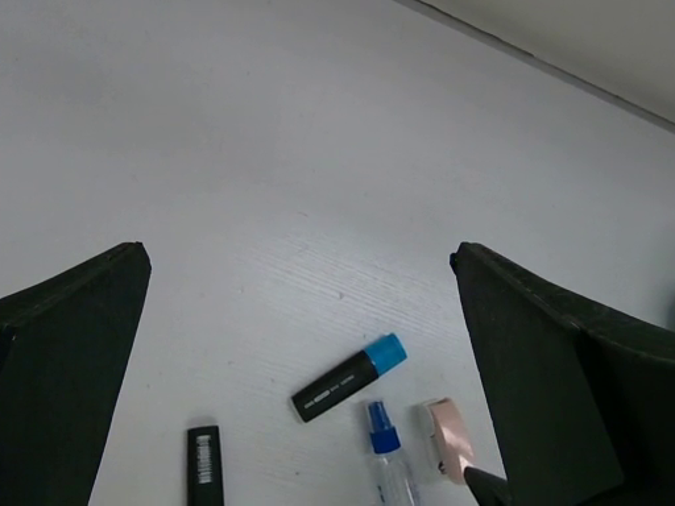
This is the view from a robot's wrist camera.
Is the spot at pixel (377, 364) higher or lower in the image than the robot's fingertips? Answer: Lower.
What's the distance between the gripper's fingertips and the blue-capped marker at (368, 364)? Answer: 12.4 in.
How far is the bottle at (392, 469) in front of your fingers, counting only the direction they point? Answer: 0.3 in.
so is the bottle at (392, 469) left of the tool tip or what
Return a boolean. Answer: False
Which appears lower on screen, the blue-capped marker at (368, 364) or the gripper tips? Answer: The blue-capped marker at (368, 364).
